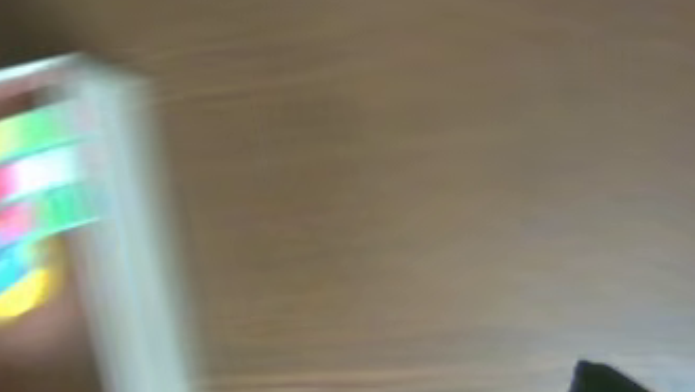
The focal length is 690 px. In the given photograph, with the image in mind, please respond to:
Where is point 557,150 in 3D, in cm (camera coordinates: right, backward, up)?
(9.8, -34.4, 2.2)

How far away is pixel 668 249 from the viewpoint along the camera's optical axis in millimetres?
346

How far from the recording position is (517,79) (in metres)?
0.343

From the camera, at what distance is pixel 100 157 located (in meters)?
0.295

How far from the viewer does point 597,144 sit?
34.4 cm

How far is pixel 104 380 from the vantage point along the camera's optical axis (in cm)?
35.6

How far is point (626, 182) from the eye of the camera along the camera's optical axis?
34.4cm

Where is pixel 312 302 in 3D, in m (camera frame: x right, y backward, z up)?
(-0.019, -0.352, -0.054)

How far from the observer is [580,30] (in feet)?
1.119

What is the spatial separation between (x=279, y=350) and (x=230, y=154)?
103 mm

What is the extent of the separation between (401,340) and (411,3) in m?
0.167

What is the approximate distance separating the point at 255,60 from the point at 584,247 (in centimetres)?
18.4

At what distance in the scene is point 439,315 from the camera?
351mm

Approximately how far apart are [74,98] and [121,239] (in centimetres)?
6.7

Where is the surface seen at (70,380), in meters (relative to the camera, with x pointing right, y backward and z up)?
(-0.149, -0.357, -0.100)

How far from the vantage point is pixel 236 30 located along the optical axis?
1.132ft

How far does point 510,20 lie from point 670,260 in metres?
0.135

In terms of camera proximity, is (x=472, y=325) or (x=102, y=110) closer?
(x=102, y=110)

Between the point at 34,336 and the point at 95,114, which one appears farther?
the point at 34,336

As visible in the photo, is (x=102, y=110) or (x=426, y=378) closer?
(x=102, y=110)

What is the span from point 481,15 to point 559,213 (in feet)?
0.336
